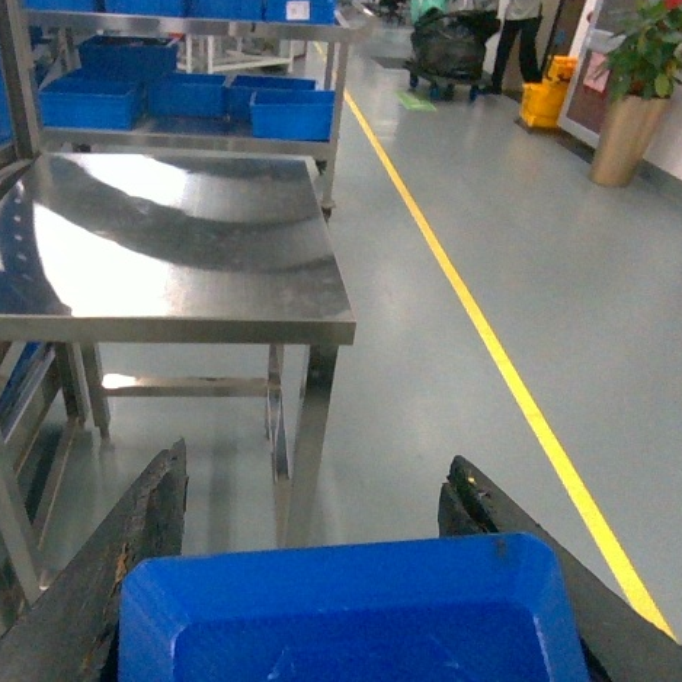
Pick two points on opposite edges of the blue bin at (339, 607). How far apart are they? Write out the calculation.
Actual span ≈ 4.6 cm
Opposite edges: (121, 607), (570, 607)
Span in pixels = 570 - 121 = 449 px
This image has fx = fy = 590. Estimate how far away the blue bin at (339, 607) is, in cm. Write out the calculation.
Distance from the camera = focal length · actual span / span in pixels = 590 · 4.6 / 449 = 6.0 cm
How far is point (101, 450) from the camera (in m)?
1.616
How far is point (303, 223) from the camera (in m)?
0.968
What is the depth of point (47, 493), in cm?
138.3
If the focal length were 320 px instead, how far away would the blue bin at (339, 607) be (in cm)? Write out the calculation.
Distance from the camera = focal length · actual span / span in pixels = 320 · 4.6 / 449 = 3.3 cm
